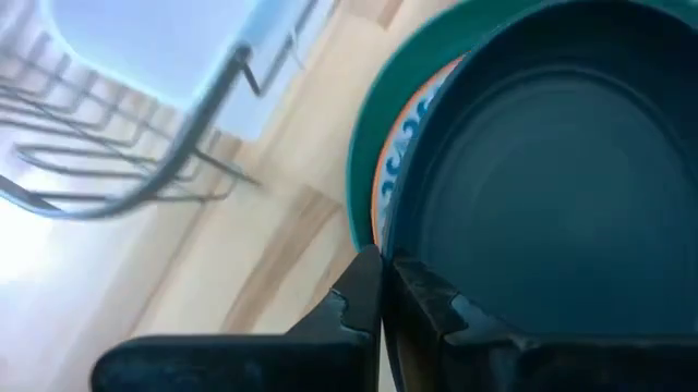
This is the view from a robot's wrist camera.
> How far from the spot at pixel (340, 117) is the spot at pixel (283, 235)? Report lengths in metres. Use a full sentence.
Going straight from the spot at pixel (283, 235) to the spot at pixel (340, 117) covers 0.093 metres.
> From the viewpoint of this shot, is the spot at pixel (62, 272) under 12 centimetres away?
no
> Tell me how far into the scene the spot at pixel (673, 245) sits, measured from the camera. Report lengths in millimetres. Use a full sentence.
In camera coordinates, the spot at pixel (673, 245) has a depth of 147 millimetres.
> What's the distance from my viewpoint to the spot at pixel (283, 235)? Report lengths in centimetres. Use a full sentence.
The distance from the camera to the spot at pixel (283, 235) is 24.3 centimetres.
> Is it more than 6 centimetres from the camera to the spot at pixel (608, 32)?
yes
